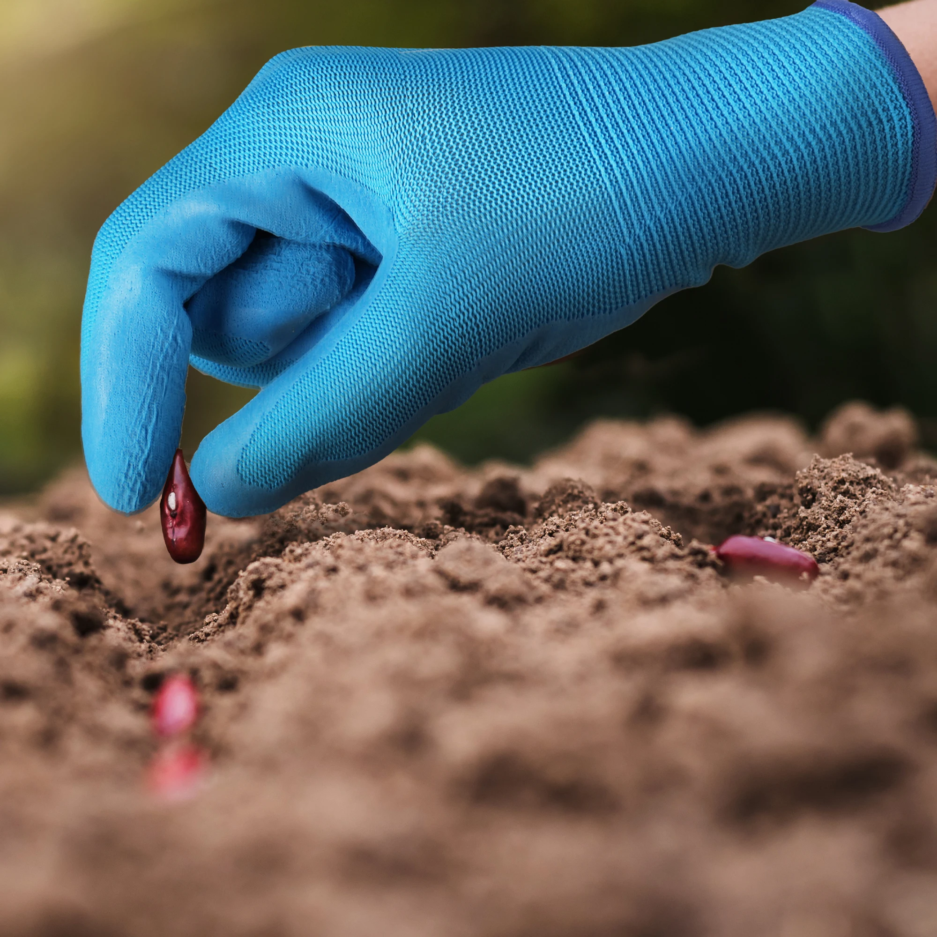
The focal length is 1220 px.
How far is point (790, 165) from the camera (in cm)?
22.7
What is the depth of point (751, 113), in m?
0.224
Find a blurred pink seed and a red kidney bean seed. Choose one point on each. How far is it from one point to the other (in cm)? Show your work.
Blurred pink seed: pixel (765, 558), depth: about 21.4 cm
Red kidney bean seed: pixel (182, 514), depth: about 23.5 cm
Offset across the image: about 10.7 cm
Depth offset = 23.5 - 21.4 = 2.1 cm
Total distance = sqrt(offset across the image^2 + depth offset^2) = sqrt(10.7^2 + 2.1^2) = 10.9 cm
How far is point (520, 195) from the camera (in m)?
0.224
